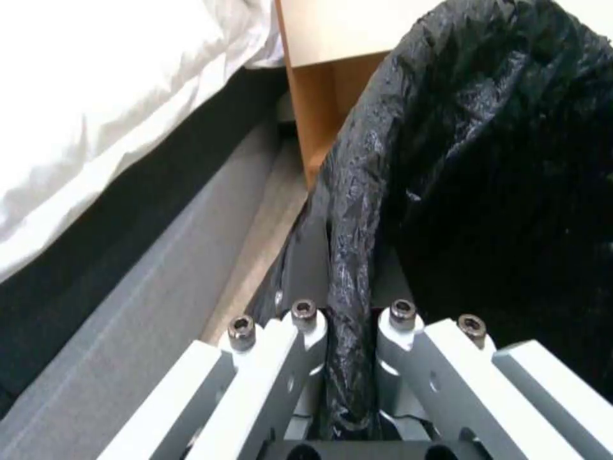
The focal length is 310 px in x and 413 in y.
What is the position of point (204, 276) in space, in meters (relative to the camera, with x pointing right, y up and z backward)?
(-0.220, -0.069, -0.663)

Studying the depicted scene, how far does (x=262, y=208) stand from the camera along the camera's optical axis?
93.6 centimetres

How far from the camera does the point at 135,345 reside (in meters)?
0.50

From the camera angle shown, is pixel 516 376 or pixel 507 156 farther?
pixel 507 156

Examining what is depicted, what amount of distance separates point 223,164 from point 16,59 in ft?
1.39

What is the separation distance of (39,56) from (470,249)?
454 millimetres

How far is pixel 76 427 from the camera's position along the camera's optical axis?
0.42 meters

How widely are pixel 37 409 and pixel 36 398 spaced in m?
0.01

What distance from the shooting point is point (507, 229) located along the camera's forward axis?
18.8 centimetres

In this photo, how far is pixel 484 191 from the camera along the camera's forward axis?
0.581ft

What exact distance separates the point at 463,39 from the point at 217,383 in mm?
136

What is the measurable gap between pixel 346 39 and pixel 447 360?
73.2 cm

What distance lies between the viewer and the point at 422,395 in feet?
0.27

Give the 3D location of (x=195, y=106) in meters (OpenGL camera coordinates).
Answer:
(-0.200, 0.169, -0.556)

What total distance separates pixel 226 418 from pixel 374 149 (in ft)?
0.26

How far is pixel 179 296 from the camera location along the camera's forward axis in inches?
23.29

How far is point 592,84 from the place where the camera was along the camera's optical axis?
5.84 inches

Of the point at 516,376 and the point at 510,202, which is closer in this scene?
the point at 516,376

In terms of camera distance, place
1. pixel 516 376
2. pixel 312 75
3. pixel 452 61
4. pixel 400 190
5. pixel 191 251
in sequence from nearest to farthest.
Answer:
pixel 516 376
pixel 452 61
pixel 400 190
pixel 191 251
pixel 312 75

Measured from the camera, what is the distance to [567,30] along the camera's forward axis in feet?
0.46

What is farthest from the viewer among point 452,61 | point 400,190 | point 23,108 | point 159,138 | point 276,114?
point 276,114

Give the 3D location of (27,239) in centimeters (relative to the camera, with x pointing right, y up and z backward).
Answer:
(-31.3, -0.5, -34.8)
